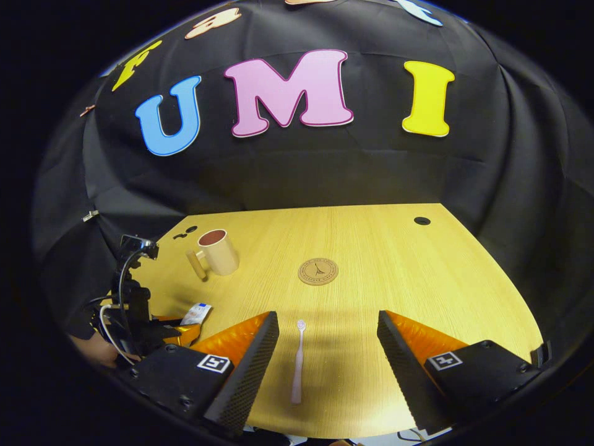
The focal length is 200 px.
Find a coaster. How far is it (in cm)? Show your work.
Pixel: (319, 268)
Endpoints: (298, 271), (337, 271)
Apparent span = 337 - 298 = 39 px
Actual span ≈ 8.8 cm
Depth = focal length × actual span / apparent span = 200 × 8.8 / 39 = 45.1 cm
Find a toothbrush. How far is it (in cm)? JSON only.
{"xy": [300, 324], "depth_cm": 31.5}
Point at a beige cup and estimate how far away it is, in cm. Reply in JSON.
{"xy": [217, 251], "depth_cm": 42.0}
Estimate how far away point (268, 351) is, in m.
0.11
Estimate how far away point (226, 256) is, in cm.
44.1
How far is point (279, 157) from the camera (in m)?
0.59
